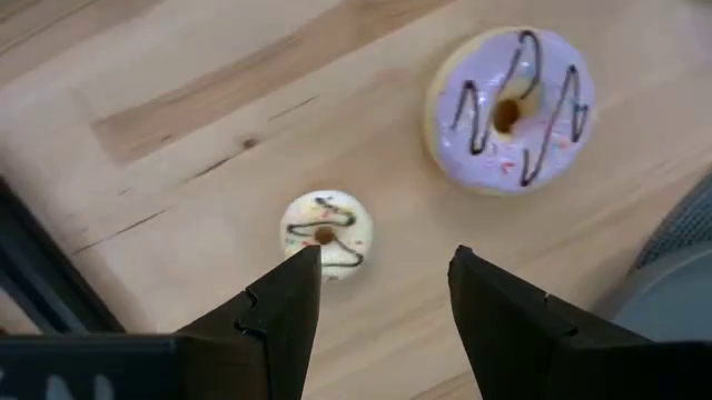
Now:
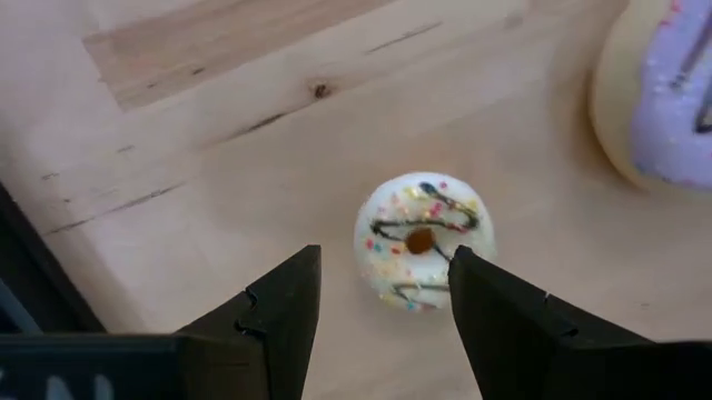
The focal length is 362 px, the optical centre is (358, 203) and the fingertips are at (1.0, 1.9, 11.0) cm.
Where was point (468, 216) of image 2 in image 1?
[348, 216]
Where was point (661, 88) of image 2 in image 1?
[445, 130]
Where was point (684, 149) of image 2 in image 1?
[466, 165]
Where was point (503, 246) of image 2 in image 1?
[381, 233]
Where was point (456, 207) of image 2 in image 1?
[339, 211]
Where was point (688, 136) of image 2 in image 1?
[467, 157]
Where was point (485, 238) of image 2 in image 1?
[363, 230]
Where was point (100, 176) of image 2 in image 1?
[106, 211]
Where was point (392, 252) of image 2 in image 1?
[302, 243]
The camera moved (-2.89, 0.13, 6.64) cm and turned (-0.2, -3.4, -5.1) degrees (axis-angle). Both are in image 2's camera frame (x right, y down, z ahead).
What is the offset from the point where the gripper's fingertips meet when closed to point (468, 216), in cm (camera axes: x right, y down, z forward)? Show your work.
In image 1: (348, 216)
Lens distortion: small
Corrected for the turn = (348, 216) rotated by (0.2, 3.4, 5.1) degrees = (368, 215)
Shift in x = 368 - 468 = -100 px
Pixels from centre = 368 - 358 = 10 px
Depth = (focal length * move right - pixels from centre * move ahead) / shift = (362 * (-2.89) - 10 * 6.64) / (-100) = (-1046.18 - 66.4) / (-100) = -1112.58 / (-100) = 11.1 cm
Right of the camera = (x - centre x) * depth / focal length = (468 - 358) * 11.1 / 362 = 3.4 cm
Down from the camera = (y - centre y) * depth / focal length = (216 - 203) * 11.1 / 362 = 0.4 cm
Offset = (right, down, depth) - fingertips = (3.4, 0.4, 11.1) - (1.0, 1.9, 11.0) = (2.4, -1.5, 0.1) cm
Between the fingers? maybe
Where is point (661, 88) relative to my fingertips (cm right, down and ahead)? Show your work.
In image 1: (445, 130)
Lens distortion: small
Corrected for the turn = (445, 130) rotated by (0.2, 3.4, 5.1) degrees = (474, 137)
Shift in x = 474 - 661 = -187 px
Pixels from centre = 474 - 358 = 116 px
Depth = (focal length * move right - pixels from centre * move ahead) / shift = (362 * (-2.89) - 116 * 6.64) / (-187) = (-1046.18 - 770.24) / (-187) = -1816.42 / (-187) = 9.7 cm
Right of the camera ~ 8.3 cm
Down from the camera ~ -3.2 cm
Offset = (right, down, depth) - fingertips = (8.3, -3.2, 9.7) - (1.0, 1.9, 11.0) = (7.3, -5.1, -1.3) cm
Between the fingers? no
